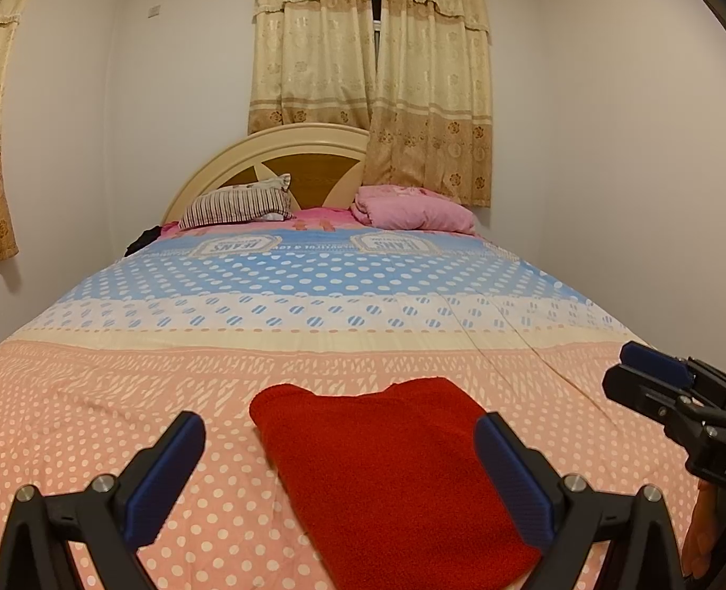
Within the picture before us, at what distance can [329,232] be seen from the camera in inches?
51.61

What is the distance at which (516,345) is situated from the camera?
21.15 inches

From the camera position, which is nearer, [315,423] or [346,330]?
[315,423]

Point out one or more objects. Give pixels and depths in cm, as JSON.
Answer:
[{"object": "bed", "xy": [81, 437], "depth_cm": 24.4}, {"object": "headboard", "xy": [293, 143], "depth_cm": 171.6}, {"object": "striped pillow", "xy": [238, 206], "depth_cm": 153.8}, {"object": "pink blanket", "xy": [412, 209], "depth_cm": 146.2}]

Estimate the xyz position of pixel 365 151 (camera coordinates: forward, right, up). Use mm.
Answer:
(1769, 24, 845)

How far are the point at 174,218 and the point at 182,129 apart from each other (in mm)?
591

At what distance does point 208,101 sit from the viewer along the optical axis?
1.588m

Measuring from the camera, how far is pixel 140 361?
0.408 metres

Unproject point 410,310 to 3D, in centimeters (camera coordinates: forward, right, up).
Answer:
(63.4, 9.4, -3.0)

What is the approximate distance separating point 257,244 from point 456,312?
0.769 m

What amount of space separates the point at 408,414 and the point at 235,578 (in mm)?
221

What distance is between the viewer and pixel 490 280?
33.64 inches

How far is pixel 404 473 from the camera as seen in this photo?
0.759 ft

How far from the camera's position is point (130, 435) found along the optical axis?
0.269 meters

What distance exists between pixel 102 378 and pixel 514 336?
0.708m

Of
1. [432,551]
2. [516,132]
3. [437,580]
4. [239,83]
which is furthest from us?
[516,132]

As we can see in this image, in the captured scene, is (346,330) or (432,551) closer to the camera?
(432,551)

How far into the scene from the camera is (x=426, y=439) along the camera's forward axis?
26.9 cm
